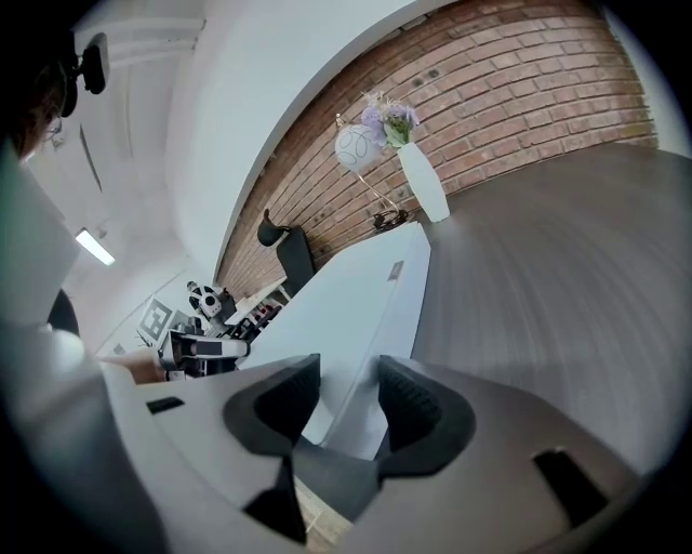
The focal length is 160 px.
Estimate how far from the lens the point at 489,311 is. Measure in m.
0.130 m.
What distance separates the point at 477,308 from the camera? Measure in m.
0.141 m.
Depth of the folder @ 350,307 from the viewer? Measure in m.
0.159 m.
Give the depth of the point at 255,165 relative to the camera. Measure in m.
0.753 m.
From the camera's point of view, which is nearer: the point at 421,186 or the point at 420,143?
The point at 421,186.
Quick one: depth of the point at 252,216? Measure in m.
1.220 m.
From the camera's point of view, is the point at 451,348 more than 0.077 m away? True or false?
True.
